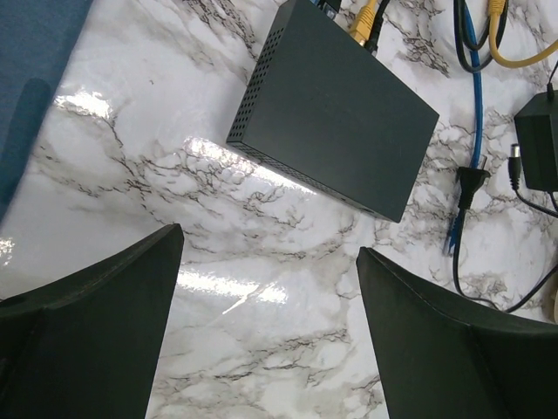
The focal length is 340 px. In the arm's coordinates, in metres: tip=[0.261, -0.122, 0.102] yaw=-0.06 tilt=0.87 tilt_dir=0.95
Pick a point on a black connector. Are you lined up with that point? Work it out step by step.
Black connector: pixel (472, 178)
Where the gripper would land, going straight down: (200, 223)
Gap right in the image ≈ 0.273 m
Gap up in the image ≈ 0.020 m
Image right, in the arm's axes = (cos(yaw), sin(yaw)) = (cos(-0.06), sin(-0.06)) = (0.998, -0.060)
Image up, in the arm's axes = (-sin(yaw), cos(yaw)) = (0.060, 0.998)
Move = gap right · image right + gap up · image up = 0.273 · (0.998, -0.060) + 0.020 · (0.060, 0.998) = (0.274, 0.004) m
Target = tip + move = (0.261, -0.122) + (0.274, 0.004) = (0.535, -0.118) m
Distance to move = √(0.274² + 0.004²) = 0.274 m
Lined up (within 0.02 m)? 0.274 ≥ 0.02, so no
